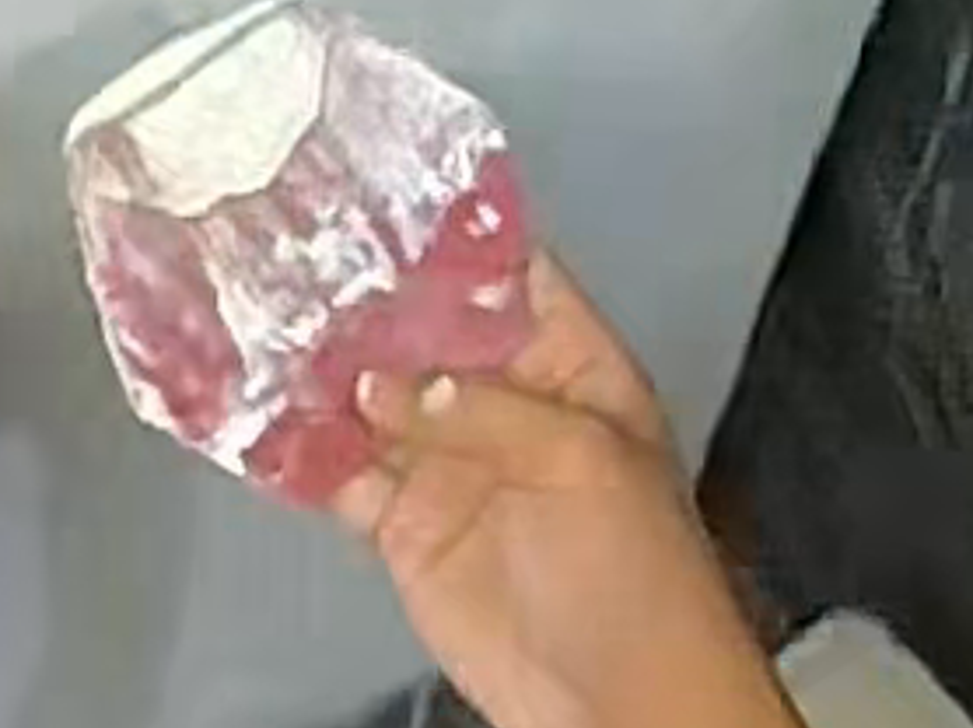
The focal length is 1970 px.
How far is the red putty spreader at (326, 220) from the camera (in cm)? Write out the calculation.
Endpoints: (303, 0), (303, 504)
Physical span ≈ 11.3 cm
Span in the image = 504 - 0 = 504 px
Depth = focal length × physical span / span in the image = 1970 × 11.3 / 504 = 44.2 cm
